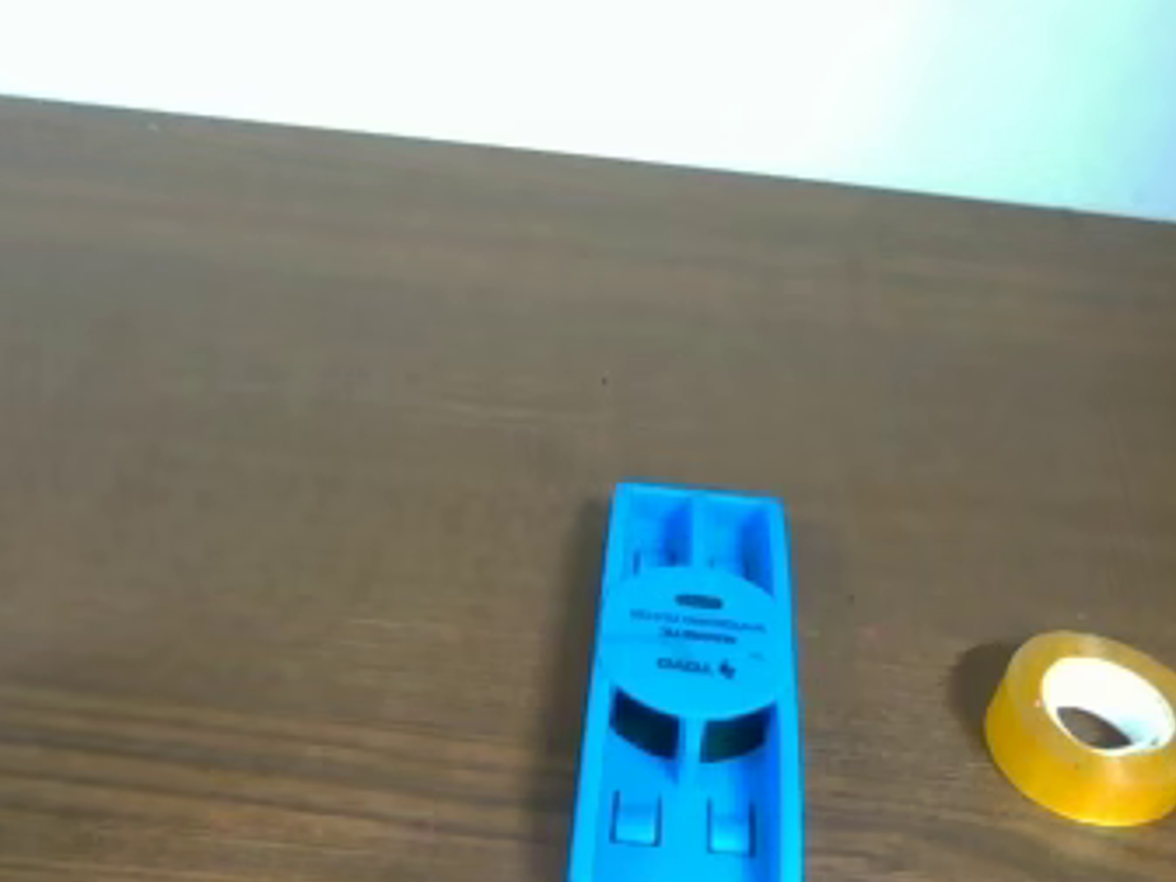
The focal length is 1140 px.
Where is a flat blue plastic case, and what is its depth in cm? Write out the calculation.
Location: (687, 708)
Opposite edges: (587, 702), (800, 719)
Size in the image = √((800 − 587)² + (719 − 702)²) = 214 px
Actual size ≈ 5.3 cm
Distance from the camera = focal length × actual size / size in the image = 1140 × 5.3 / 214 = 28.2 cm
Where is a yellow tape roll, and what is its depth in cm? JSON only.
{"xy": [1100, 726], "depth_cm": 32.1}
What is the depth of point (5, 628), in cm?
30.6
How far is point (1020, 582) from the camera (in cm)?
36.9
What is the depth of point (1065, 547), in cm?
38.7
